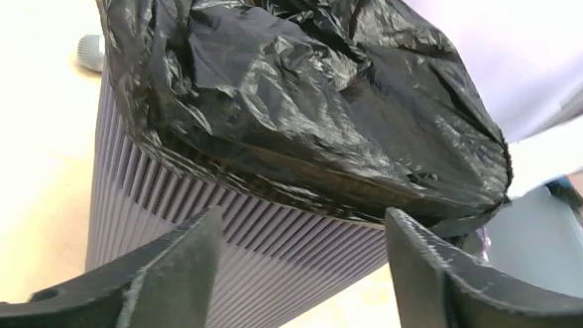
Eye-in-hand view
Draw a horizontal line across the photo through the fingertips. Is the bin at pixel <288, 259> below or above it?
below
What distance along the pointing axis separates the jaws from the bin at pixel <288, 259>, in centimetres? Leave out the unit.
3.5
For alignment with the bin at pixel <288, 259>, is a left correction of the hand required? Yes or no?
yes
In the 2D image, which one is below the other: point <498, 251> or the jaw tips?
point <498, 251>
